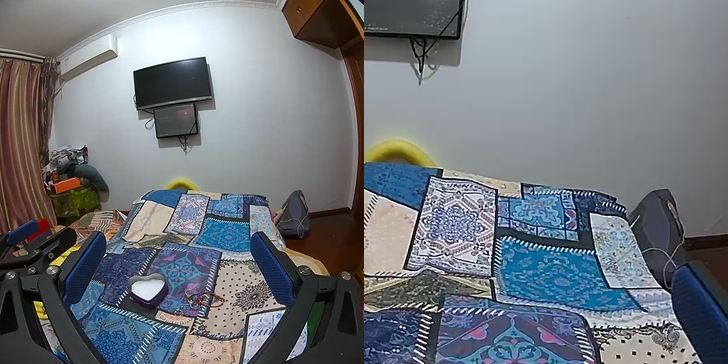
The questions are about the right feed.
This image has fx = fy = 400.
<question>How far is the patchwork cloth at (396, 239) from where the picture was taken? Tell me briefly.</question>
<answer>Somewhere near 0.77 m.</answer>
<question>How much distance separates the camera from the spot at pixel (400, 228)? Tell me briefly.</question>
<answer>It's about 0.79 m away.</answer>
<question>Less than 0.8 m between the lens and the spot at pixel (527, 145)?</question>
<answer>no</answer>
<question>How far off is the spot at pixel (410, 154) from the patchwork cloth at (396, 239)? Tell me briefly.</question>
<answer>Around 0.87 m, point to point.</answer>
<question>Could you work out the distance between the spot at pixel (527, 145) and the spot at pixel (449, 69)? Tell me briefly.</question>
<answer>I'd say 0.46 m.</answer>
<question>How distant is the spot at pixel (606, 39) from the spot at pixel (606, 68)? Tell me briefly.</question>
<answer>I get 0.13 m.</answer>
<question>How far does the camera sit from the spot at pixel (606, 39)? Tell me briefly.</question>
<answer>It's about 1.64 m away.</answer>
